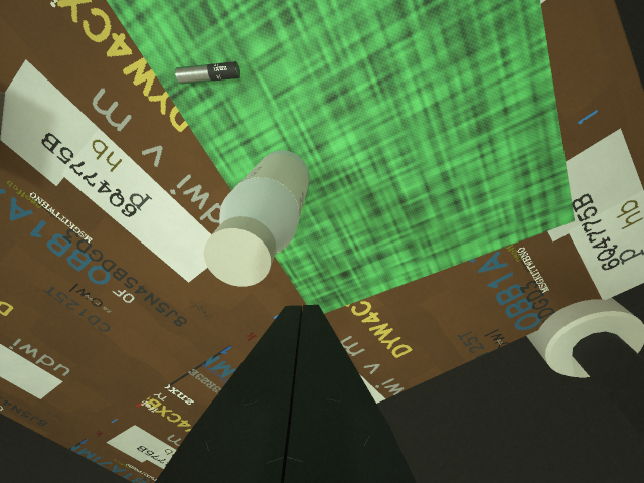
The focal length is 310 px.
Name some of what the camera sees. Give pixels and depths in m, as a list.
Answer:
- bottle (258, 219): 0.145 m
- battery (207, 72): 0.213 m

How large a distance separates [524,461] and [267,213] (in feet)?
7.753

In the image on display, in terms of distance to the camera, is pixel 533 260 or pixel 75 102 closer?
pixel 75 102

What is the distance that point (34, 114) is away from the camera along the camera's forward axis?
0.793ft

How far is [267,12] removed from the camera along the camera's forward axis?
205 mm

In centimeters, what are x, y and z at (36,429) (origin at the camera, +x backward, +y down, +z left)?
(-44.4, 27.3, 41.4)

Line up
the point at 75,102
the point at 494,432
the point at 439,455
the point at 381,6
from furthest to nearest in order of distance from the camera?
1. the point at 439,455
2. the point at 494,432
3. the point at 75,102
4. the point at 381,6

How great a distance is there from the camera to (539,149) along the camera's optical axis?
23.7 cm

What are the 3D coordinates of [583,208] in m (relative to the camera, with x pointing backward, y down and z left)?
(-0.258, -0.028, -0.221)

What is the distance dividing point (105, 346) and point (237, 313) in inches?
6.86

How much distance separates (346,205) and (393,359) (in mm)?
196

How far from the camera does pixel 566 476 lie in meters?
1.802

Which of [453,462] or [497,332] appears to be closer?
[497,332]

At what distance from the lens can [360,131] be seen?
0.777 ft

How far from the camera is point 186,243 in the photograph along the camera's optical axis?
11.42 inches

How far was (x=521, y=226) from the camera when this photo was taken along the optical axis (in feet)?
0.878

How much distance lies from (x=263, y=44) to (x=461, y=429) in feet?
6.528

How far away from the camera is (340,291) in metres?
0.308
